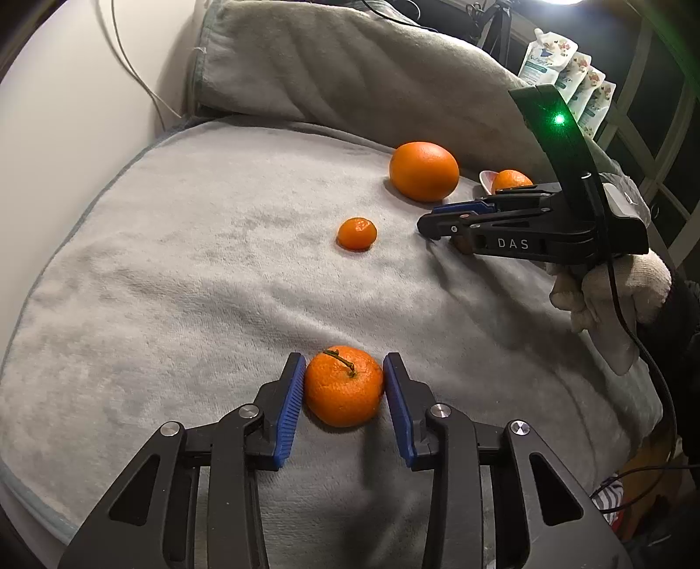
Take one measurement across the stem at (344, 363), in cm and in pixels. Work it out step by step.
Actual size ≈ 1.6 cm
Opposite edges: (327, 349), (355, 372)
Size in pixels = √((355 - 327)² + (372 - 349)²) = 36 px
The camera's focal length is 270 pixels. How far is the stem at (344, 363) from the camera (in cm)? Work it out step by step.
Distance from the camera = focal length · actual size / size in pixels = 270 · 1.6 / 36 = 12.0 cm
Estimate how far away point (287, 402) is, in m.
0.08
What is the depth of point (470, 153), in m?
0.33
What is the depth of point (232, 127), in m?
0.28
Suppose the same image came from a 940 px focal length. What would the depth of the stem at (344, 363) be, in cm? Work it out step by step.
Distance from the camera = focal length · actual size / size in pixels = 940 · 1.6 / 36 = 41.8 cm
